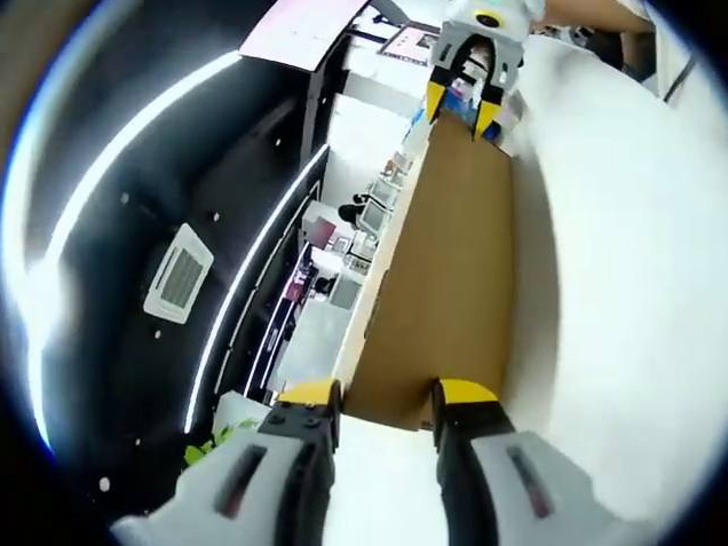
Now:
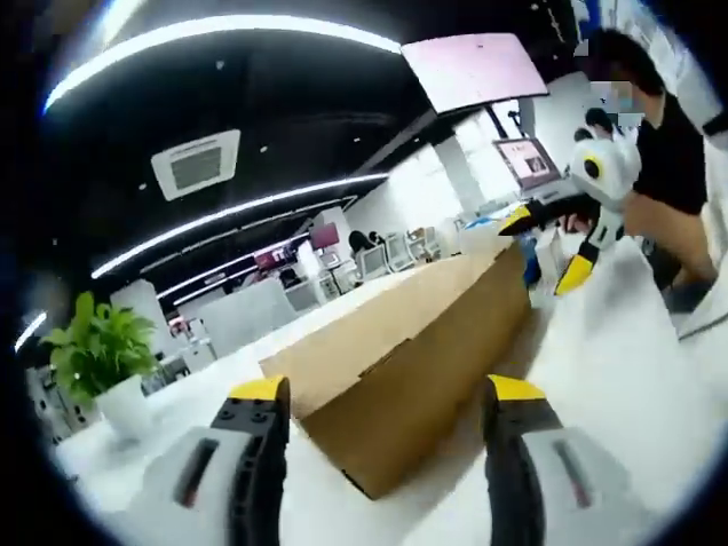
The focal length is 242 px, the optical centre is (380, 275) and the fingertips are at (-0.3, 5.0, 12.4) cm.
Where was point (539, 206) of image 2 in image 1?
[442, 71]
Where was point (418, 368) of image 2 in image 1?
[425, 295]
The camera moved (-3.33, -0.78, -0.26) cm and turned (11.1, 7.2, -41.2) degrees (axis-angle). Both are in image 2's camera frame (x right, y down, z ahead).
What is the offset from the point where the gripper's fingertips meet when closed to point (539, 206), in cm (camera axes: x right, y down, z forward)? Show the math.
Match in image 1: (442, 71)
Lens distortion: too large to triangulate
Depth by eye ≈ 22.9 cm
Right of the camera ≈ 18.5 cm
Down from the camera ≈ -8.1 cm
Offset = (right, down, depth) - fingertips = (18.5, -8.1, 22.9) - (-0.3, 5.0, 12.4) = (18.8, -13.1, 10.5) cm
Is that point where the fingertips would close? no
